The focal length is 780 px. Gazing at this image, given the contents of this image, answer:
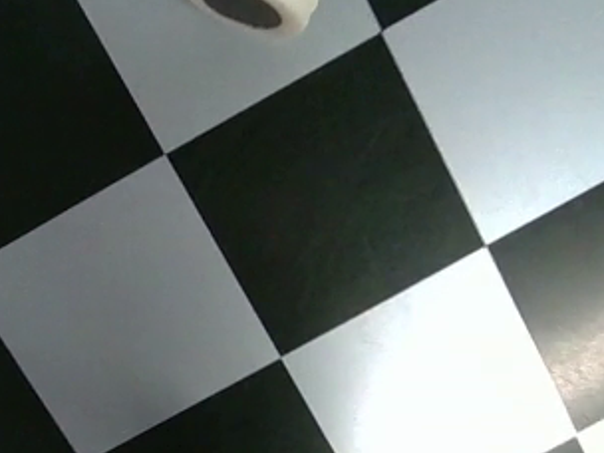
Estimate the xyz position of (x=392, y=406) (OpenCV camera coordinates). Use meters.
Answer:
(0.013, 0.025, 0.109)

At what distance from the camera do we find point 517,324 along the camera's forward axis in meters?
0.11

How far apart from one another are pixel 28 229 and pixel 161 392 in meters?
0.03

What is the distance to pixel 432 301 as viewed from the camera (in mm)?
108

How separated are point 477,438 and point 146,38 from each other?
71 millimetres

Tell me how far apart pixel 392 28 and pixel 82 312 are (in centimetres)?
5.5

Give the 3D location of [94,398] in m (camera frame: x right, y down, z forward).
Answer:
(-0.029, 0.024, 0.103)

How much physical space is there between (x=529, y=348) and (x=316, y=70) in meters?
0.05

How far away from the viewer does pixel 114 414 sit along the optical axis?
0.341 feet

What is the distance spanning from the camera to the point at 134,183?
0.329 feet

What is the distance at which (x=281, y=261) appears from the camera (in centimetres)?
10.4

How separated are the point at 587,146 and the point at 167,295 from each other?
59 millimetres

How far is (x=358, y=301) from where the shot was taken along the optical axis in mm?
107

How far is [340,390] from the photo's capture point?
0.355 feet

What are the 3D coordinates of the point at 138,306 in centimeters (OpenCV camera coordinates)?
(-2.2, 1.1, 10.3)

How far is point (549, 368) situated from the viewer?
0.367ft

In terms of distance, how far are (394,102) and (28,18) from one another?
0.05m

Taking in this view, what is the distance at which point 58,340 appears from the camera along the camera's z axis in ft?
0.33
